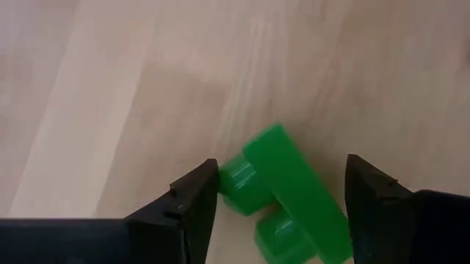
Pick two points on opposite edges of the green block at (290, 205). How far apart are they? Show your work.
True size: about 3.7 cm
Edge pixels: (256, 230), (322, 183)
Size in pixels = sqrt((322 - 256)^2 + (230 - 183)^2) = 81 px
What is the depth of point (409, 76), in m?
0.13
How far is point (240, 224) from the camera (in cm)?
13.0
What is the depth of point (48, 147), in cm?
13.4
